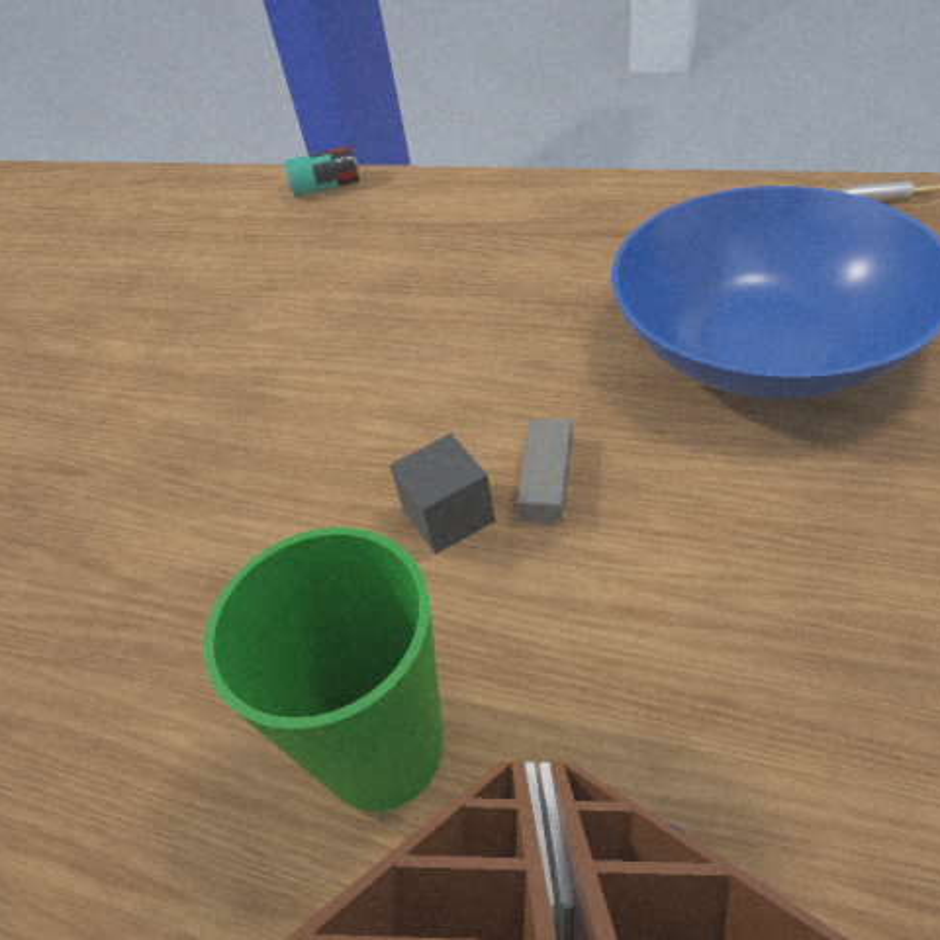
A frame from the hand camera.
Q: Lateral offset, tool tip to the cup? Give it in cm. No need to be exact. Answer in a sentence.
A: It's 6 cm to the left.
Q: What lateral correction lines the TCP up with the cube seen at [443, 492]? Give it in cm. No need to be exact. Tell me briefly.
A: Looks like 2 cm to the left.
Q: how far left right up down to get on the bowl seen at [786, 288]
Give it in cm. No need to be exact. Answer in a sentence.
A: You'd go 16 cm to the right and 8 cm up.
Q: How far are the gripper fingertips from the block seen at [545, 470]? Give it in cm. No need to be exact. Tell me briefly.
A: Approximately 25 cm.
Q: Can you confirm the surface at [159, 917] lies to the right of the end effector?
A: no
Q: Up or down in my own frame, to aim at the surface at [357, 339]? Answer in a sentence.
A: Move the hand up.
